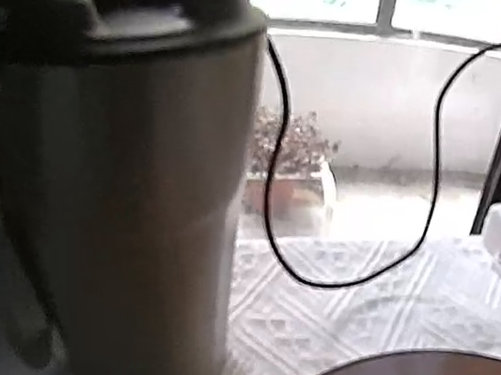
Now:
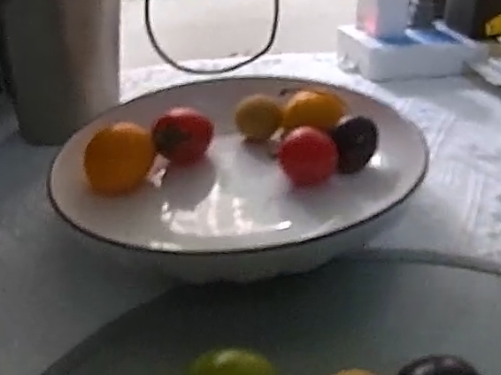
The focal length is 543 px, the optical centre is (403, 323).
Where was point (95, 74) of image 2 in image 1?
[204, 329]
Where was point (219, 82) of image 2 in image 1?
[397, 358]
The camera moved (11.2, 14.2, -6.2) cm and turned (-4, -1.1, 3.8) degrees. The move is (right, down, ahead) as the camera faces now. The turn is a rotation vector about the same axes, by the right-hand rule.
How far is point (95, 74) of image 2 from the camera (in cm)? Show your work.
Same point in image 1: (204, 329)
Lens distortion: too large to triangulate
Depth by eye ≈ 26.1 cm
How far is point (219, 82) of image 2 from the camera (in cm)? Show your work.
Same point in image 1: (397, 358)
Lens distortion: too large to triangulate
Depth by eye ≈ 28.7 cm
